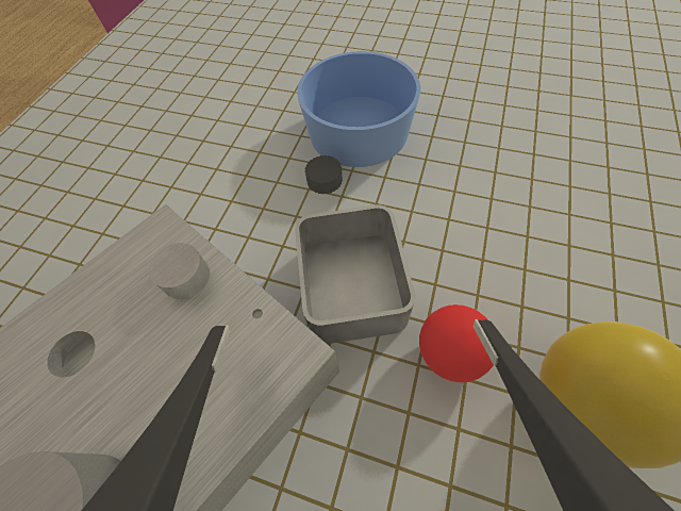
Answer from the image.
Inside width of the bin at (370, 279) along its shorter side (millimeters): 60
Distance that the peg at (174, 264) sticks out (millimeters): 15
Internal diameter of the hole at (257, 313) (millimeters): 6
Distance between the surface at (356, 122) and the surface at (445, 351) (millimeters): 222
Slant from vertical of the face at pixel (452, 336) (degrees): 68
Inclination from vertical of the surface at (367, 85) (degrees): 7
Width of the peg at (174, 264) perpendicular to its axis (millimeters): 28
